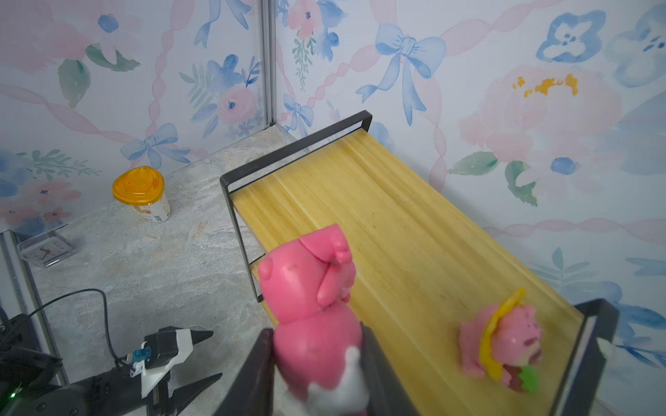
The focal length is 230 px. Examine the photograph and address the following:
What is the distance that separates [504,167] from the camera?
426 millimetres

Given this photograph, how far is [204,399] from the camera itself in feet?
1.350

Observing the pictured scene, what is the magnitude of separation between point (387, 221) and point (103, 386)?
0.408 m

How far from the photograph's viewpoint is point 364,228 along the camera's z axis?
23.3 cm

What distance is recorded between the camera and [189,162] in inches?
30.06

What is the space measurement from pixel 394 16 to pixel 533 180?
14.67 inches

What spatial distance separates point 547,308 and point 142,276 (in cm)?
66.3

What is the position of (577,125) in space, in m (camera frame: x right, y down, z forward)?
(0.379, -0.111, 0.337)

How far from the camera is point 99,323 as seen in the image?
454 mm

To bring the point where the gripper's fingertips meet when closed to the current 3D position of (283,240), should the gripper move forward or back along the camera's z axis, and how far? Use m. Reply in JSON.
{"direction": "forward", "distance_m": 0.121}

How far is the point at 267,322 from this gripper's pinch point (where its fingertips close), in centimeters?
44.6

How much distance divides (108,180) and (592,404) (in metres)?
0.875

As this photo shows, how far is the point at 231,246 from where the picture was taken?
1.884ft

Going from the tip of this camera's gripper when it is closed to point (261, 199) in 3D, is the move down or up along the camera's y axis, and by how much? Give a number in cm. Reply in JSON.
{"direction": "up", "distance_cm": 5.9}

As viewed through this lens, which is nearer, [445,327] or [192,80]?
[445,327]

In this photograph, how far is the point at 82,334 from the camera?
1.449 ft

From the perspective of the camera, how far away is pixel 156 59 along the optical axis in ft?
1.728

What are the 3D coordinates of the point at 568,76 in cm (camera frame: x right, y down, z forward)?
(35.0, -16.9, 32.2)

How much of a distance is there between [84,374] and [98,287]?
0.495 feet

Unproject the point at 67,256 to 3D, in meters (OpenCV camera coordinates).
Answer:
(-0.545, 0.099, 0.512)

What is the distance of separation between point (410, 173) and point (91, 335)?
0.624 meters

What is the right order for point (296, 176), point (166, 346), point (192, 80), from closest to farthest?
point (296, 176), point (166, 346), point (192, 80)

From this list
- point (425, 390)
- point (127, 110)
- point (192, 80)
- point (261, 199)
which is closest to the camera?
point (425, 390)

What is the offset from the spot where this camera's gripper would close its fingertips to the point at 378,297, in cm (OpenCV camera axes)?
(5.4, 2.0, 10.3)

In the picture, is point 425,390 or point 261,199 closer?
point 425,390

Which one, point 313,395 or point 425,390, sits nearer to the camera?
point 313,395

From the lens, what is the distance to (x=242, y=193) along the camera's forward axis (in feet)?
0.780
